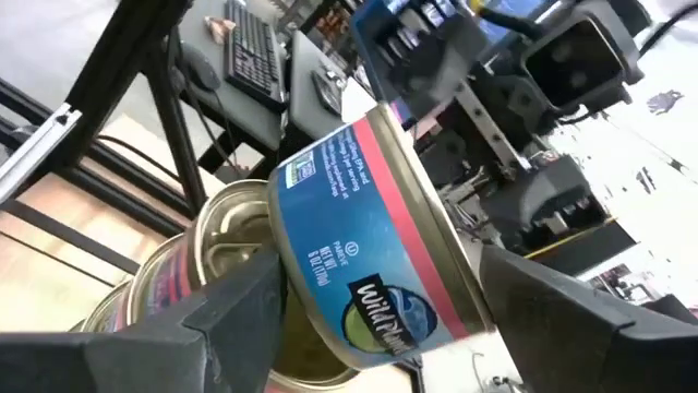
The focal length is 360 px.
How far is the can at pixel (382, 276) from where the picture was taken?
About 9.1cm from the camera.

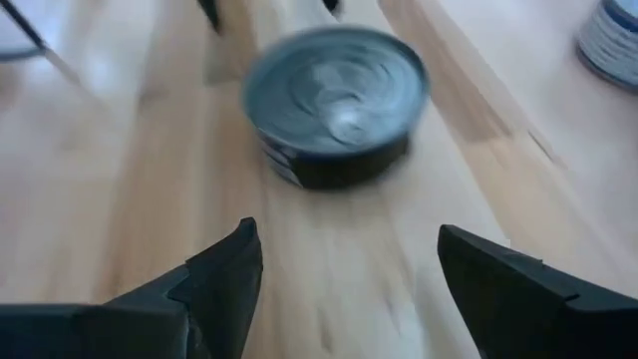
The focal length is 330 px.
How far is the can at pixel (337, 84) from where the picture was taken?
About 14.9cm from the camera.

